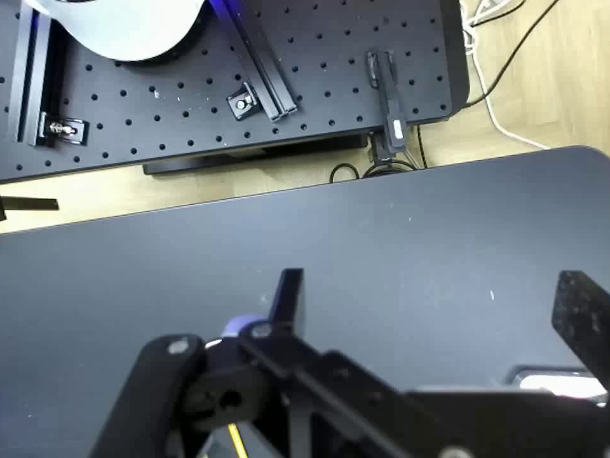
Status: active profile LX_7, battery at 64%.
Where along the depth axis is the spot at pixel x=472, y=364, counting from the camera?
~0.543 m.
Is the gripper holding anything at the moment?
Nothing that can be clearly seen
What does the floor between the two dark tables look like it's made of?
Light wood or wood-look flooring
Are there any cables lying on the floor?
Yes, there are some cables on the floor near the top right.
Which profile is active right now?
The active profile is LX_7.
